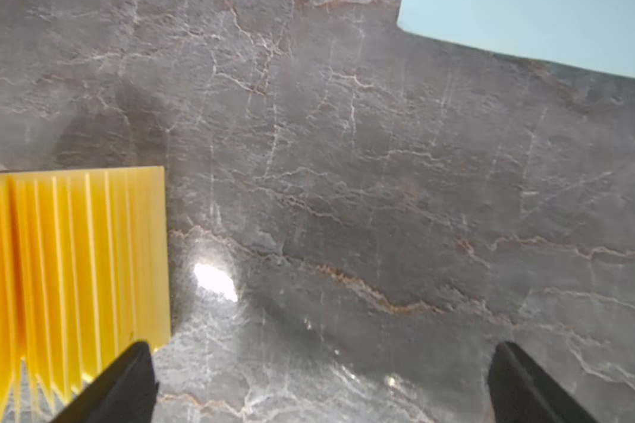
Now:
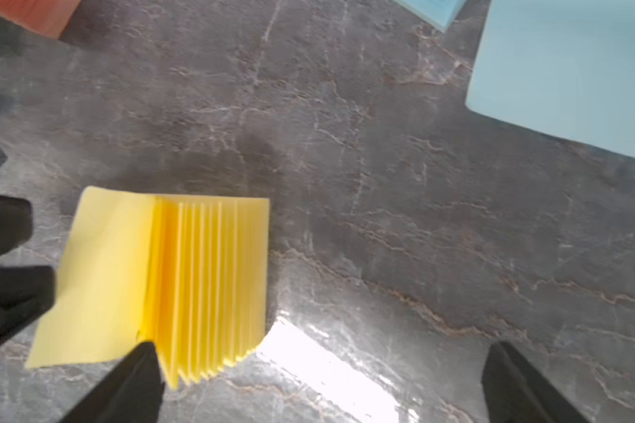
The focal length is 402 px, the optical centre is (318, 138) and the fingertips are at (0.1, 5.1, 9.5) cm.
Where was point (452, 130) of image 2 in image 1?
[384, 61]
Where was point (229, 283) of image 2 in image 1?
[117, 277]
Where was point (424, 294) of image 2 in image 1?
[360, 267]
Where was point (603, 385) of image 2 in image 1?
[579, 358]
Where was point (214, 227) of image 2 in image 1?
[87, 208]
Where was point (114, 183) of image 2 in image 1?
out of view
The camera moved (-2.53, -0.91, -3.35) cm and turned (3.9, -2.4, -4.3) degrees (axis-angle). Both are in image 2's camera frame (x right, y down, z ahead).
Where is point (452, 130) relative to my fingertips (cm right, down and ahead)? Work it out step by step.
Match in image 1: (384, 61)
Lens distortion: small
Without the rotation = (384, 61) rotated by (-3.9, 2.4, 4.3) degrees = (405, 94)
Parallax in x = 405 − 452 = -47 px
Pixels from centre = 405 − 318 = 87 px
Depth = (focal length × move right − pixels from centre × move ahead) / parallax = (402 × (-2.53) − 87 × (-3.35)) / (-47) = (-1017.06 − (-291.45)) / (-47) = -725.61 / (-47) = 15.4 cm
Right of the camera = (x − centre x) × depth / focal length = (452 − 318) × 15.4 / 402 = 5.1 cm
Down from the camera = (y − centre y) × depth / focal length = (130 − 138) × 15.4 / 402 = -0.3 cm
From the fingertips = (right, down, depth) − fingertips = (5.1, -0.3, 15.4) − (0.1, 5.1, 9.5) = (5.0, -5.4, 5.9) cm
If I closed now, would that point be between the fingertips? no
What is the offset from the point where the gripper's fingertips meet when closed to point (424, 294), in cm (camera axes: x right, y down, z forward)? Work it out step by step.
Match in image 1: (360, 267)
Lens distortion: small
Without the rotation = (360, 267) rotated by (-3.9, 2.4, 4.3) degrees = (367, 302)
Parallax in x = 367 − 424 = -57 px
Pixels from centre = 367 − 318 = 49 px
Depth = (focal length × move right − pixels from centre × move ahead) / parallax = (402 × (-2.53) − 49 × (-3.35)) / (-57) = (-1017.06 − (-164.15)) / (-57) = -852.91 / (-57) = 15.0 cm
Right of the camera ≈ 3.9 cm
Down from the camera ≈ 5.4 cm
From the fingertips = (right, down, depth) − fingertips = (3.9, 5.4, 15.0) − (0.1, 5.1, 9.5) = (3.8, 0.3, 5.5) cm
If I closed now, would that point be between the fingertips? no
